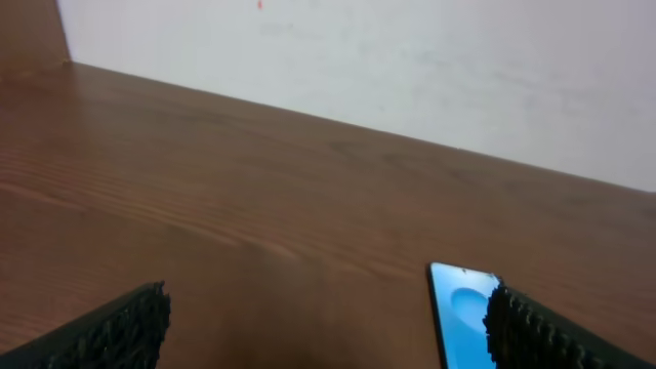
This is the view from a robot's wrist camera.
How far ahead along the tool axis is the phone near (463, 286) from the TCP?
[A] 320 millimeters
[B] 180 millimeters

B

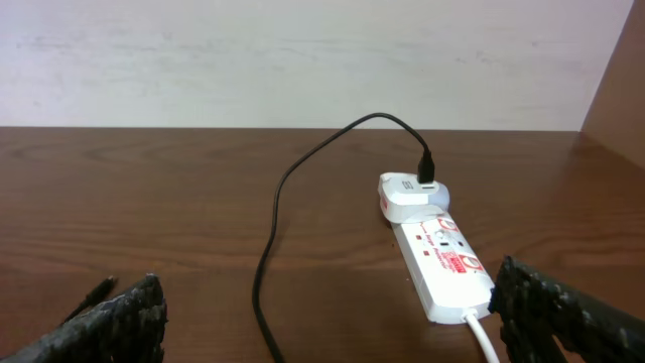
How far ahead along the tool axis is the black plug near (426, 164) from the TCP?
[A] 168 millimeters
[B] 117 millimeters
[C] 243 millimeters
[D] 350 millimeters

C

